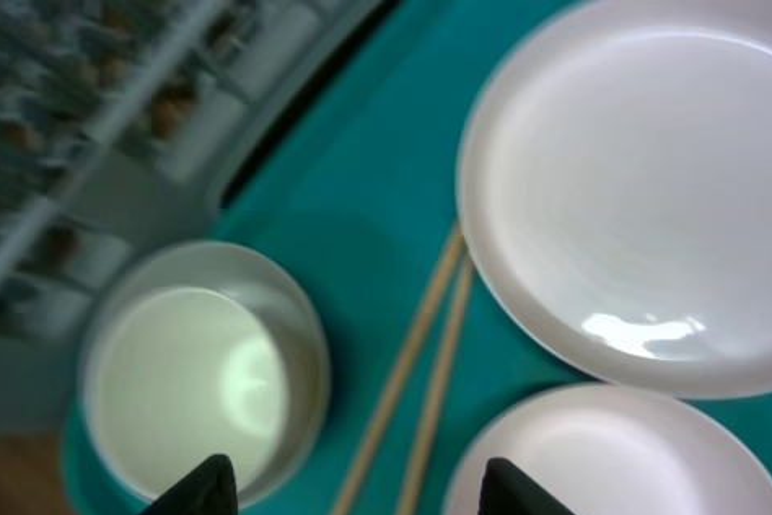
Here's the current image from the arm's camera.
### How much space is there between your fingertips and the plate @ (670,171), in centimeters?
22.5

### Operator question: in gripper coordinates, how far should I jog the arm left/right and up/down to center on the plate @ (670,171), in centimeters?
right by 14.4, up by 2.1

